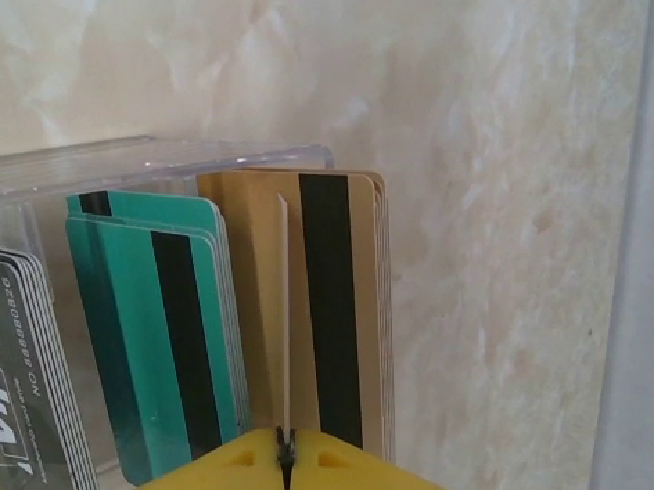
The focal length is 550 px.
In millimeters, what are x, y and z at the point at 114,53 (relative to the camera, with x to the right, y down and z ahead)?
(-61, -55, 154)

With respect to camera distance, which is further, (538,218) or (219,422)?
(538,218)

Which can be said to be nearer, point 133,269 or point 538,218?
point 133,269

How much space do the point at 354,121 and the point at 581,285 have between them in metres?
0.21

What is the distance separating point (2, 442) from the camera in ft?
0.43

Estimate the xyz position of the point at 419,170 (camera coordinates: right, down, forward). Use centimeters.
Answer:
(3.9, -3.2, 23.7)

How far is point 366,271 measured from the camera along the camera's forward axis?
0.13m

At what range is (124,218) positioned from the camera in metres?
0.12

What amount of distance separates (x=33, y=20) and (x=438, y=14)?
0.15 meters

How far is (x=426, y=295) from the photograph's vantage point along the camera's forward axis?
0.844 feet

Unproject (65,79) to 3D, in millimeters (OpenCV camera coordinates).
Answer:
(-73, -46, 147)

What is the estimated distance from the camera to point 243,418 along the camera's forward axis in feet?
0.41

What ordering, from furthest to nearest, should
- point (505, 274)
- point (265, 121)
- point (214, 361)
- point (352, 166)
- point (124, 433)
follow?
1. point (505, 274)
2. point (352, 166)
3. point (265, 121)
4. point (124, 433)
5. point (214, 361)

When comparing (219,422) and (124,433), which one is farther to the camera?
(124,433)

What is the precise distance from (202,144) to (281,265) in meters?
0.06

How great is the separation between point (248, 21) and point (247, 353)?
0.11 metres

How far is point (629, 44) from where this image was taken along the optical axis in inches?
12.32

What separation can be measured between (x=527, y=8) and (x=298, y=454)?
0.24 m

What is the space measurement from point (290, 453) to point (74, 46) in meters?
0.13

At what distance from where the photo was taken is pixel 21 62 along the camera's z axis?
14.0cm

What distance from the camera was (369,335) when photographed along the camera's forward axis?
13.1cm

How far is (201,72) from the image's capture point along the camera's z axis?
171 mm

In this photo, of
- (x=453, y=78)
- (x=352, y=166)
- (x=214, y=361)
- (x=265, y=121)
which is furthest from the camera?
(x=453, y=78)
